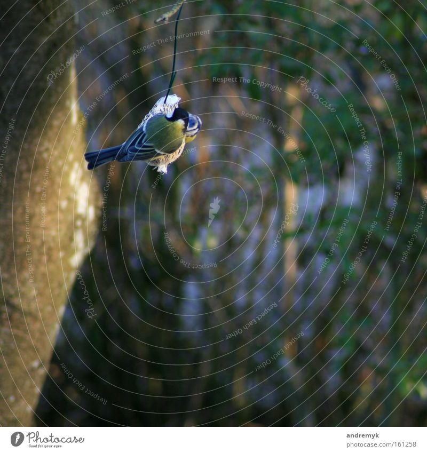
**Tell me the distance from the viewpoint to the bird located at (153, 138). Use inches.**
32.9

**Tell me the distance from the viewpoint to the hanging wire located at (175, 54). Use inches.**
35.6

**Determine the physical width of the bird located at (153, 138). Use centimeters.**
6.0

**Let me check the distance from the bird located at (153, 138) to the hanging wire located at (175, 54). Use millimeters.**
121

